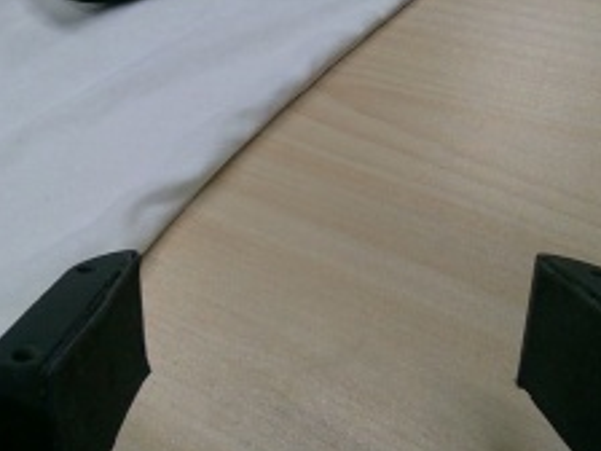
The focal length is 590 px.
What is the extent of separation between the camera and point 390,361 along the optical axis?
0.13m

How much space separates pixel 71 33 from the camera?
22.3cm

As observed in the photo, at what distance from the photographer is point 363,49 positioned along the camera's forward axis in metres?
0.20

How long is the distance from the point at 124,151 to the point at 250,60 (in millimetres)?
55

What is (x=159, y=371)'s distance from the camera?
0.424 feet

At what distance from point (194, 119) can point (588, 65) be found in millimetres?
124

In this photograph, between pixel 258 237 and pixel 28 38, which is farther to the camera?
pixel 28 38

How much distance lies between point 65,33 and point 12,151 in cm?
6.6

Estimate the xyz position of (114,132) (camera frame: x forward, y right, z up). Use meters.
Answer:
(0.182, -0.059, 0.029)

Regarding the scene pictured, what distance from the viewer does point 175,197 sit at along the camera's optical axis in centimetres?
16.2

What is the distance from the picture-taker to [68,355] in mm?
66

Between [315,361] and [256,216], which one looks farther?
[256,216]

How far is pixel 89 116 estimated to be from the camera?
189 mm

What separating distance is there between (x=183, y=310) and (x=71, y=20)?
14.8cm

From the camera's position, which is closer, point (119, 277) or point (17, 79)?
point (119, 277)

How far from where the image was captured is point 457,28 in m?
0.20

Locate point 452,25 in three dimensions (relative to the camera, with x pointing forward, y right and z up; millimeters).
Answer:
(206, 52, 69)

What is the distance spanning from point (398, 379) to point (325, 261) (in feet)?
0.12

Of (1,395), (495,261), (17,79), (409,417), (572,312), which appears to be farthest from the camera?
(17,79)

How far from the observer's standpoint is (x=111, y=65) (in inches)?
8.11

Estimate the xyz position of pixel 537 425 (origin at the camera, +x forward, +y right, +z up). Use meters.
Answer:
(0.116, 0.047, -0.040)

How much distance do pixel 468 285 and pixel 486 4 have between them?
0.399ft

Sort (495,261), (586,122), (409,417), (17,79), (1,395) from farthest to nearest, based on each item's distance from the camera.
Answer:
(17,79)
(586,122)
(495,261)
(409,417)
(1,395)
